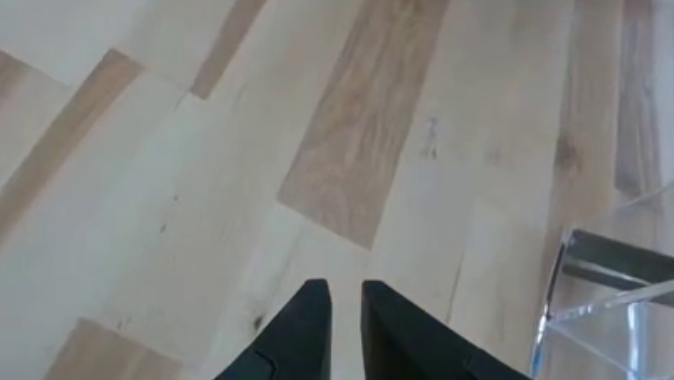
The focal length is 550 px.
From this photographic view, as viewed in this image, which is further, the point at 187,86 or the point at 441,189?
the point at 441,189

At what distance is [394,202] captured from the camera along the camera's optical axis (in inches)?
9.79

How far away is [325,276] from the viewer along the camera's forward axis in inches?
8.58

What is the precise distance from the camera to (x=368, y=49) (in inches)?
11.04

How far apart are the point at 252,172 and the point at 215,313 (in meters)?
0.060

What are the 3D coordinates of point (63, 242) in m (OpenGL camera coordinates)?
(-0.093, -0.018, -0.178)

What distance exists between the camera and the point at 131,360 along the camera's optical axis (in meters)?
0.173

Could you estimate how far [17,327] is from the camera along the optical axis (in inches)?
6.36

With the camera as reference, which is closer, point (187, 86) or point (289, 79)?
point (187, 86)

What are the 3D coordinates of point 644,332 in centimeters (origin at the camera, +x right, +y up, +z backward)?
(15.5, -7.2, -28.6)

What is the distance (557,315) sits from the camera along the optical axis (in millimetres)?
265

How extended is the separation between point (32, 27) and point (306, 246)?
0.449 feet

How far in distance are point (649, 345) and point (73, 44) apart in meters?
0.304

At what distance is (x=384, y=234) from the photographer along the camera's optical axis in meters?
0.239

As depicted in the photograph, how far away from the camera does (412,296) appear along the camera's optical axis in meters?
0.233

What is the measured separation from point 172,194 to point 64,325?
6.0 cm

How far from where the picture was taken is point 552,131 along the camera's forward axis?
320mm

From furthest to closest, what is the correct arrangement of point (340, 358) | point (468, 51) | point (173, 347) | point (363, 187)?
1. point (468, 51)
2. point (363, 187)
3. point (340, 358)
4. point (173, 347)

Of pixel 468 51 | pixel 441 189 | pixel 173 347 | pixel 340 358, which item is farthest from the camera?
pixel 468 51

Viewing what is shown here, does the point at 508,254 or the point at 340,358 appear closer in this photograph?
the point at 340,358

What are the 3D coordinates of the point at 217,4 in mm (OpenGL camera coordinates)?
(-55, 85, -249)

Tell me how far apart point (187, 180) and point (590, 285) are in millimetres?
207

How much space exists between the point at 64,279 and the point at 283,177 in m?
0.094
